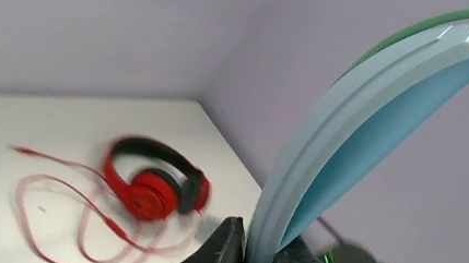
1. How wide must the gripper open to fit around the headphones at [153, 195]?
About 17.1 centimeters.
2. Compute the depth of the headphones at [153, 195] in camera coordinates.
About 65.1 centimeters.
